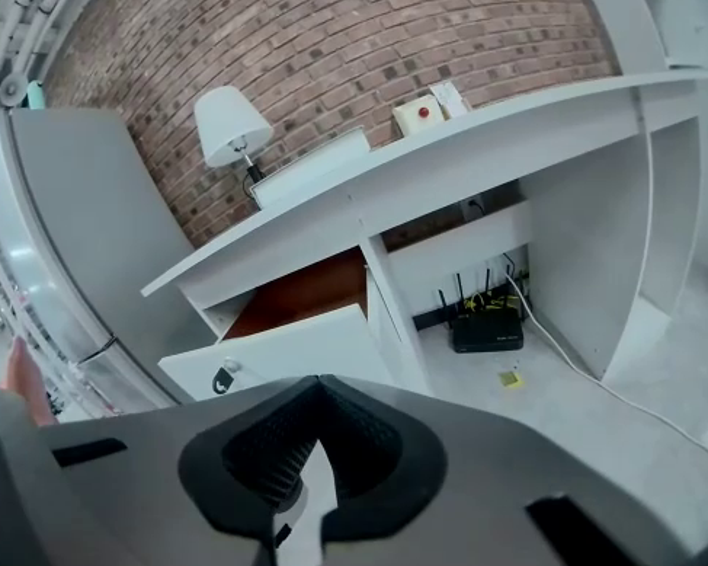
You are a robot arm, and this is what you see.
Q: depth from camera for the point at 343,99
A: about 556 mm
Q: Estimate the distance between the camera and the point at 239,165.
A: about 646 mm
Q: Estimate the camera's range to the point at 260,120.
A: about 436 mm
